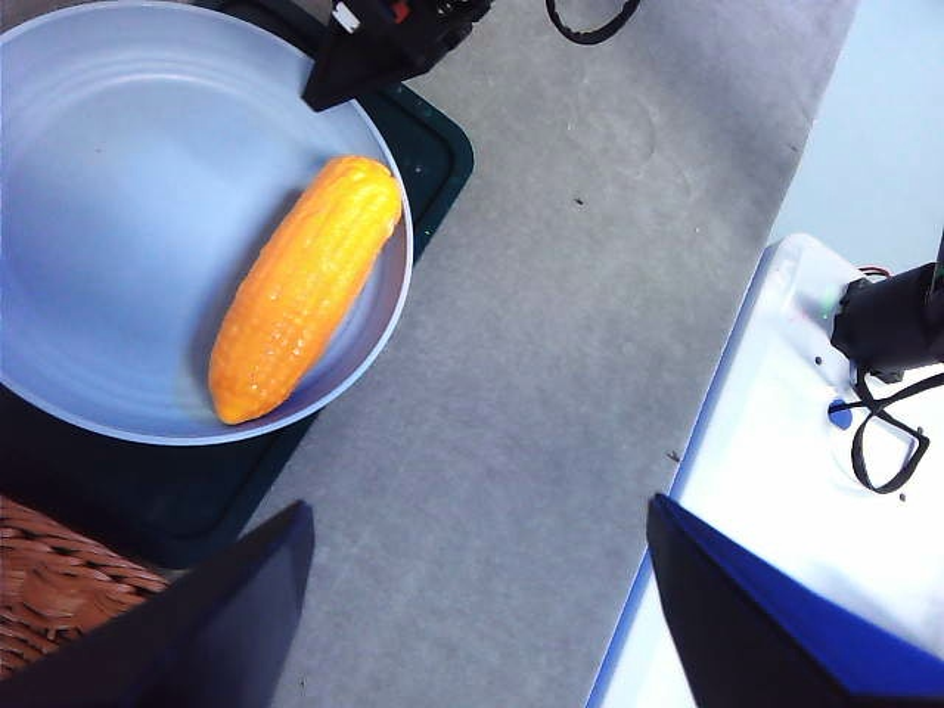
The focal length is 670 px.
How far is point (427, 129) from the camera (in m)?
0.379
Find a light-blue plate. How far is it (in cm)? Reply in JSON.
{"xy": [120, 177], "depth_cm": 31.7}
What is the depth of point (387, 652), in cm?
32.0
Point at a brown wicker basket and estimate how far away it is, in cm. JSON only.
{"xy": [44, 592], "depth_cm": 24.4}
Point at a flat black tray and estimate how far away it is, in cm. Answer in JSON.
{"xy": [149, 488], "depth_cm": 29.5}
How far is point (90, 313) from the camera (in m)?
0.301
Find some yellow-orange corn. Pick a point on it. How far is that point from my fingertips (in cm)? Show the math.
Where the fingertips would meet: at (488, 515), depth ≈ 12.3 cm
Yellow-orange corn: at (303, 288), depth ≈ 29.4 cm
Ahead = object depth − fingertip depth = 29.4 − 12.3 = 17.1 cm
Right of the fingertips ≈ -8.0 cm
Down from the fingertips ≈ -5.9 cm
Total distance = √(ahead² + right² + down²) = √(17.1² + (-8.0)² + (-5.9)²) = 19.8 cm
